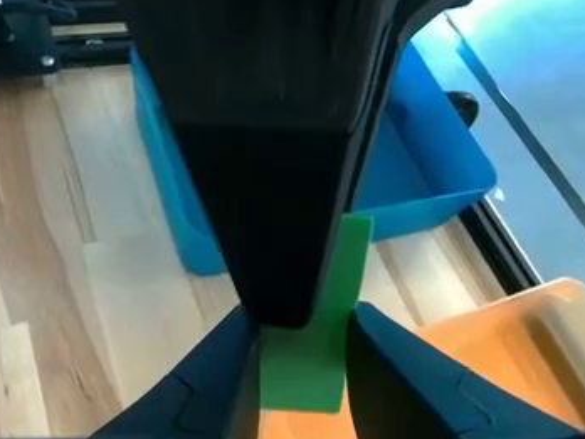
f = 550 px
point column 384, row 349 vs point column 488, row 5 nearer: Point column 384, row 349
measured distance point column 513, row 350 to point column 488, row 5: 97.1 inches
point column 258, row 202 → point column 278, row 352 length: 1.3 inches
point column 258, row 202 depth (from camera): 3.3 inches
